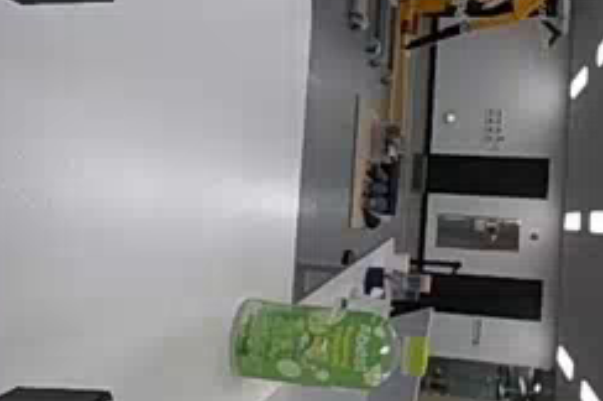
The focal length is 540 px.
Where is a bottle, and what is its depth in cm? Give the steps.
Pixel: (307, 345)
Opposite edges: (234, 337), (426, 358)
Span in the image = sqrt((426 - 234)^2 + (358 - 337)^2) = 193 px
Actual span ≈ 15.1 cm
Distance = focal length * actual span / span in the image = 540 * 15.1 / 193 = 42.2 cm
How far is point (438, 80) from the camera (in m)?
10.008
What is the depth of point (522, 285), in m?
9.502
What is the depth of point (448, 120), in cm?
988.9
